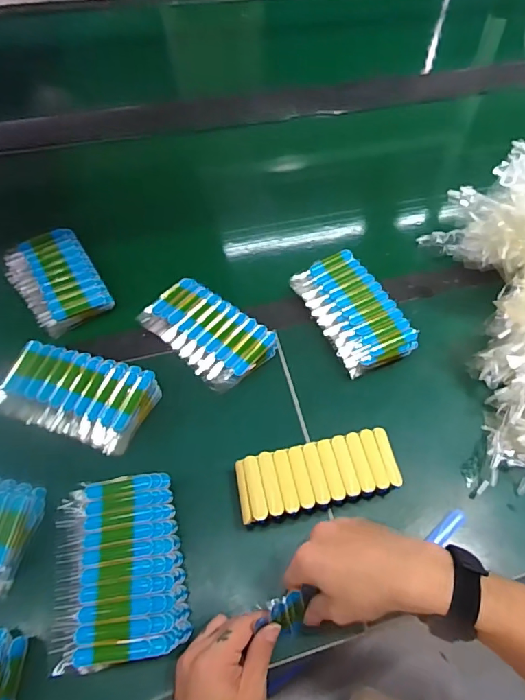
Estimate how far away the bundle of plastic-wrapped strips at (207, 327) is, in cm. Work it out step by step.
Opposite edges: (166, 290), (254, 369)
Physical size ≈ 14.3 cm
Apparent size = √((254 − 166)² + (369 − 290)²) = 118 px
Focal length ≈ 470 px
Depth = focal length × physical size ÷ apparent size = 470 × 14.3 ÷ 118 = 57.0 cm
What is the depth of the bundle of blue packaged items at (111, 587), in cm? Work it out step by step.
Opposite edges: (117, 477), (117, 664)
Physical size ≈ 17.3 cm
Apparent size = 664 − 477 = 187 px
Depth = focal length × physical size ÷ apparent size = 470 × 17.3 ÷ 187 = 43.5 cm
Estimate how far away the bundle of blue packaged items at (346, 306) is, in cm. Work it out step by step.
Opposite edges: (321, 259), (389, 363)
Physical size ≈ 15.5 cm
Apparent size = √((389 − 321)² + (363 − 259)²) = 124 px
Depth = focal length × physical size ÷ apparent size = 470 × 15.5 ÷ 124 = 58.8 cm
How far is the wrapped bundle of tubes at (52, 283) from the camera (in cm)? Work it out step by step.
Opposite edges: (30, 239), (80, 324)
Physical size ≈ 12.8 cm
Apparent size = √((80 − 30)² + (324 − 239)²) = 99 px
Depth = focal length × physical size ÷ apparent size = 470 × 12.8 ÷ 99 = 60.8 cm
